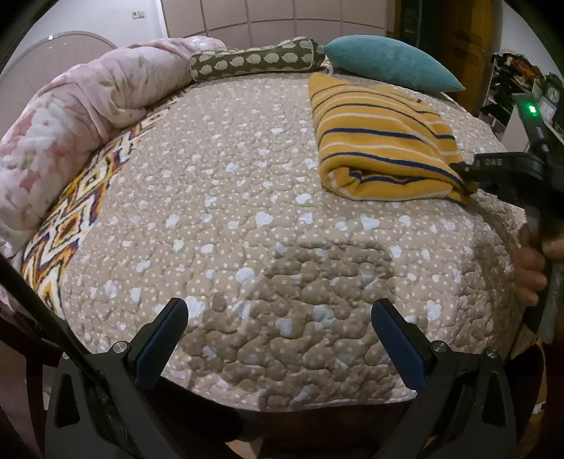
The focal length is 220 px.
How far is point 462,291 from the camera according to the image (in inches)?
5.59

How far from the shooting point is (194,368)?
0.427 ft

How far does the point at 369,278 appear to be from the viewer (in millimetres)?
157

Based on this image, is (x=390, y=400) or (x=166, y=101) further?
(x=166, y=101)

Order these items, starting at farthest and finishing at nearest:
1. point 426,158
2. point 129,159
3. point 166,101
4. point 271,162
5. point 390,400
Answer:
point 166,101 → point 129,159 → point 271,162 → point 426,158 → point 390,400

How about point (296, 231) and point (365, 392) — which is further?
point (296, 231)

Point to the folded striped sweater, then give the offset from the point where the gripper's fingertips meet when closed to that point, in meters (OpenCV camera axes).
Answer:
(381, 141), offset (0.103, -0.131, 0.060)

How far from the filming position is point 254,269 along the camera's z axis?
16.7cm

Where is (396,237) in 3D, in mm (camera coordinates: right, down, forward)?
(104, 1, 176)

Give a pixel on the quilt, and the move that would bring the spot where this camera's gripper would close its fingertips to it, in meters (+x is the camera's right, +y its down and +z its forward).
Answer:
(247,212), offset (-0.031, -0.058, 0.074)

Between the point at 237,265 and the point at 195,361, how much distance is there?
83 mm

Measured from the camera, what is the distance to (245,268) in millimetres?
168

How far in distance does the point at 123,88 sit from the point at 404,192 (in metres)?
0.63

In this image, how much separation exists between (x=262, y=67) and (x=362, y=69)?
29.0 cm

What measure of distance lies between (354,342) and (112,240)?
0.26m

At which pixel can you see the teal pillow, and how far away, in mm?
(388, 64), 397 mm

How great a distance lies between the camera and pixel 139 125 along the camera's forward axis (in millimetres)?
418

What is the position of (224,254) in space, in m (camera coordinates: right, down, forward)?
(-0.047, 0.015, 0.178)

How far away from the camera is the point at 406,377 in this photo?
65mm

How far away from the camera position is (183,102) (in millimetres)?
447
